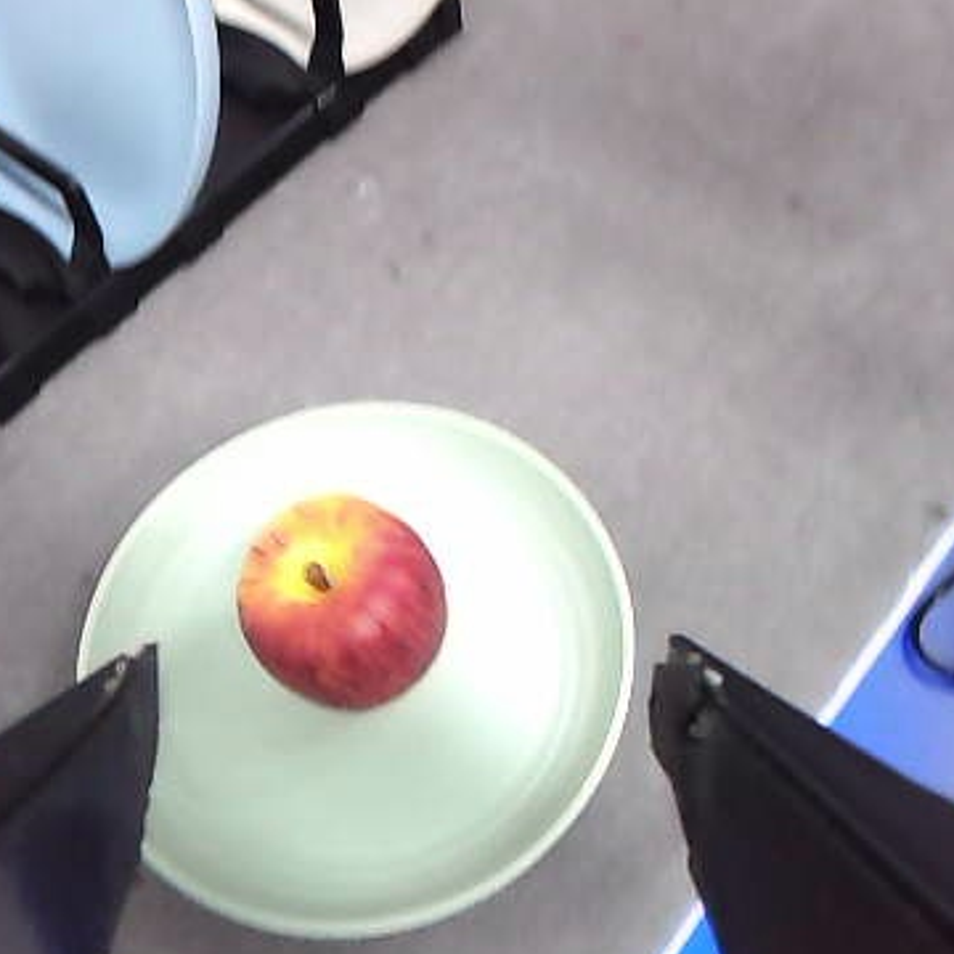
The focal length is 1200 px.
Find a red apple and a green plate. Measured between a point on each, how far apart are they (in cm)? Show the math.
Red apple: pixel (340, 589), depth ≈ 42.1 cm
Green plate: pixel (303, 820), depth ≈ 42.5 cm
Difference in the image plane ≈ 8.3 cm
Depth difference = 42.5 - 42.1 = 0.4 cm
Straight-line distance = √(difference in the image plane² + depth difference²) = √(8.3² + 0.4²) = 8.3 cm
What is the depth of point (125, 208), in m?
0.54
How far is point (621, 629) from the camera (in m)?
0.43
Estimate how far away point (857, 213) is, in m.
0.55
